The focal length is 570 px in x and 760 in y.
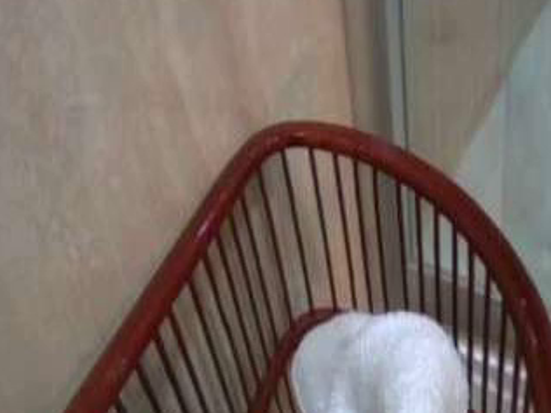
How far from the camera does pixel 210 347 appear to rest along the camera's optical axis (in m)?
0.399

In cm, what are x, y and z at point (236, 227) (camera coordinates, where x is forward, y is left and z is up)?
(40.9, 2.5, -1.2)

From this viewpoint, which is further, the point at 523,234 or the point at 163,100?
the point at 523,234

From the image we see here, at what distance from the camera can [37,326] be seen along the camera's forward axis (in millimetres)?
312

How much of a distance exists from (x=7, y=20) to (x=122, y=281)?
11.9 centimetres

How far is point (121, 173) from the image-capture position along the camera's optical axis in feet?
1.090

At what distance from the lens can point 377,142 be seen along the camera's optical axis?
1.229 ft

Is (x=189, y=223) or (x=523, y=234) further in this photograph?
(x=523, y=234)

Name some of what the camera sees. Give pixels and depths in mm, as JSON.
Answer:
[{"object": "small white towel", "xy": [379, 384], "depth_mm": 199}]

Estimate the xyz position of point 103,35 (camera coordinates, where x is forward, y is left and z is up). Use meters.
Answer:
(0.309, 0.082, 0.062)

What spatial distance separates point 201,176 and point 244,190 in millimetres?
38

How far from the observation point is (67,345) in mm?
327

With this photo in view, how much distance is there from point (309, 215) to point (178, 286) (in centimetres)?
13.2

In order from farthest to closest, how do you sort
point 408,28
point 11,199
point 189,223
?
1. point 408,28
2. point 189,223
3. point 11,199

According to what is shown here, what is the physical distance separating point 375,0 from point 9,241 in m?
0.287

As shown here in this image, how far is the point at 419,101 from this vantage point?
1.582 ft

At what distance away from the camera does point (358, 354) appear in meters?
0.210

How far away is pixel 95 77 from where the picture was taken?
12.23 inches
